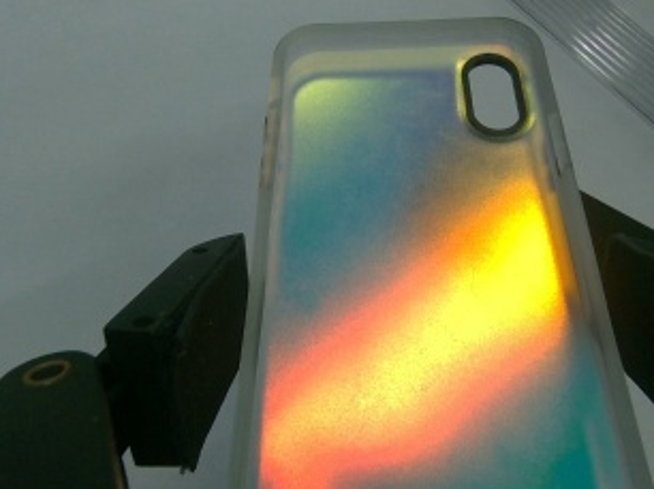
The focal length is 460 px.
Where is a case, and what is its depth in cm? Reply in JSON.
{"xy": [426, 321], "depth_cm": 8.1}
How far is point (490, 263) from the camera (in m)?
0.085
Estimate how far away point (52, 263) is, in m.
0.168
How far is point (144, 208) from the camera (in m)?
0.187
